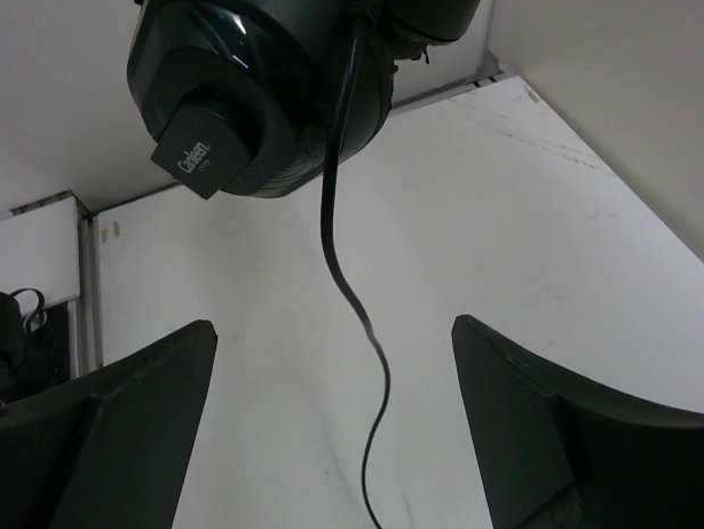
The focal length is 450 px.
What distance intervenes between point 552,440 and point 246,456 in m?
0.43

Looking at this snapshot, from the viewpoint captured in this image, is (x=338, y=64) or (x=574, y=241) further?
(x=574, y=241)

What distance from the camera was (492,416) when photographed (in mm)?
110

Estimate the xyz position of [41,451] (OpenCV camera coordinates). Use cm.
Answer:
(-4.6, 2.8, 6.5)

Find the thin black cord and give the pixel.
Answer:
(387, 378)

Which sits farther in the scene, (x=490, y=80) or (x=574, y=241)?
(x=490, y=80)

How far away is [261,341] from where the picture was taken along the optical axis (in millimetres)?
524

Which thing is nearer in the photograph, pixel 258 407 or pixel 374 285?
pixel 258 407

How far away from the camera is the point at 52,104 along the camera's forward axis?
59.5cm

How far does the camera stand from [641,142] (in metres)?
0.55

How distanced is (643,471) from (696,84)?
560 millimetres

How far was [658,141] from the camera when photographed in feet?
1.74

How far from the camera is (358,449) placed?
446 millimetres

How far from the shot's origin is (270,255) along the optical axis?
0.59m

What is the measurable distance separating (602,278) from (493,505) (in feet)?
1.58

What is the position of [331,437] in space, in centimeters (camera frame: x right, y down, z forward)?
(-2.1, 17.5, 45.5)

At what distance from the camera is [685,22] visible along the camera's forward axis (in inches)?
17.86

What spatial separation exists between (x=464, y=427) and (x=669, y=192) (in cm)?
37.9
